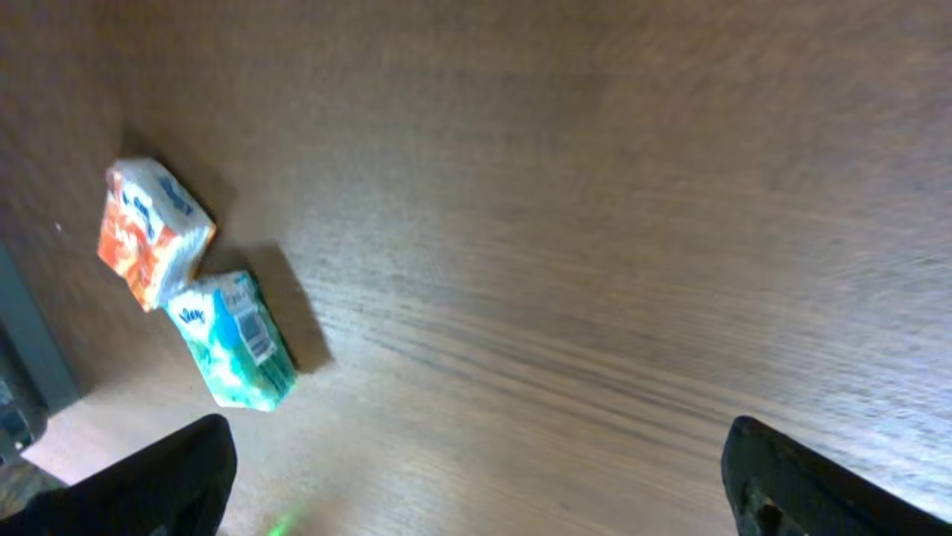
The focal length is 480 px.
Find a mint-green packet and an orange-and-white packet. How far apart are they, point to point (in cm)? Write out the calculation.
Mint-green packet: pixel (219, 314), depth ≈ 24.4 cm
Orange-and-white packet: pixel (156, 233), depth ≈ 24.3 cm
Gap in the image plane ≈ 5.2 cm
Depth gap = 24.4 - 24.3 = 0.1 cm
Straight-line distance = √(gap in the image plane² + depth gap²) = √(5.2² + 0.1²) = 5.2 cm
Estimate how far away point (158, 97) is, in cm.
23.9
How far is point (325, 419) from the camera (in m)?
0.295
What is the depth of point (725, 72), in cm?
13.4
